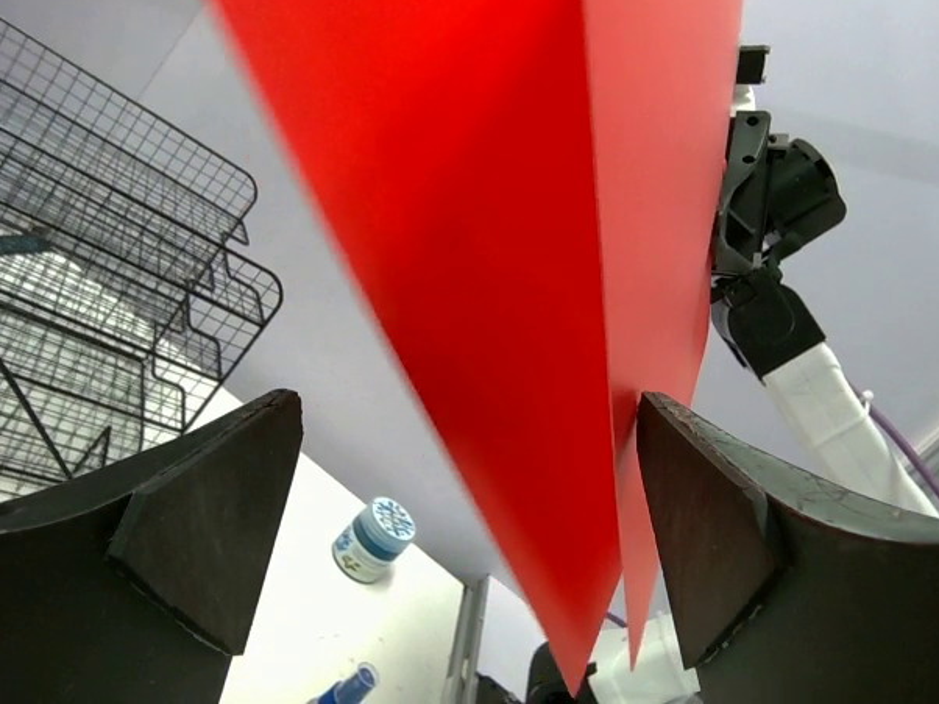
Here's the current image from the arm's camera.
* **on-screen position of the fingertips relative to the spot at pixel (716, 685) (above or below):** above
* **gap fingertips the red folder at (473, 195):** 0.059 meters
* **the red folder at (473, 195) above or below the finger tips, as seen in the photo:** above
